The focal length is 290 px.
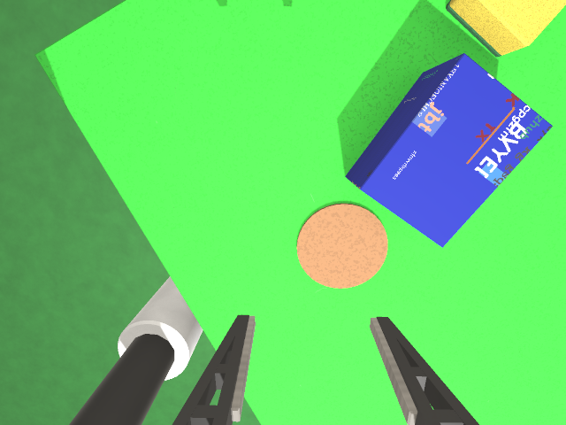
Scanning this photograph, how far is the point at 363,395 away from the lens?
388 millimetres

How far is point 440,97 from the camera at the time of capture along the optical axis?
22.0 centimetres

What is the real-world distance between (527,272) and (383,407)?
25.1cm

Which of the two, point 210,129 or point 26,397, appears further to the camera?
point 26,397

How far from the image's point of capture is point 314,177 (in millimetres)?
313

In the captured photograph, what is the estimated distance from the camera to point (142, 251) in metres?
1.130

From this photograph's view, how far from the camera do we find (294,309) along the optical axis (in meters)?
0.357

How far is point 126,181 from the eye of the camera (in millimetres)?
321

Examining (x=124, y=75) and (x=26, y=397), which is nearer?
(x=124, y=75)

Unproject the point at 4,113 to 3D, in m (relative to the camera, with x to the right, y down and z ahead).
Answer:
(-0.971, -0.344, 1.009)

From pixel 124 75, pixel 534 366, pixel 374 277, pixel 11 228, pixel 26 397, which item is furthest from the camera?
pixel 26 397

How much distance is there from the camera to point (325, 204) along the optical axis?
0.320m

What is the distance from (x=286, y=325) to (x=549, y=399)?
36.0 centimetres

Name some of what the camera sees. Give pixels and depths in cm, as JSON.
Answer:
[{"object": "box", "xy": [447, 148], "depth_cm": 23.0}, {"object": "coaster", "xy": [342, 245], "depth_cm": 32.8}]

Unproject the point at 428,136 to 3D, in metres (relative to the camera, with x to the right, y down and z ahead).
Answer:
(0.115, -0.060, 0.228)

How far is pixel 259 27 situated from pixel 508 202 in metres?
0.315

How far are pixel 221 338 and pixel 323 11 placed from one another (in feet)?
1.255

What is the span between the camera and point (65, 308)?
1213 mm
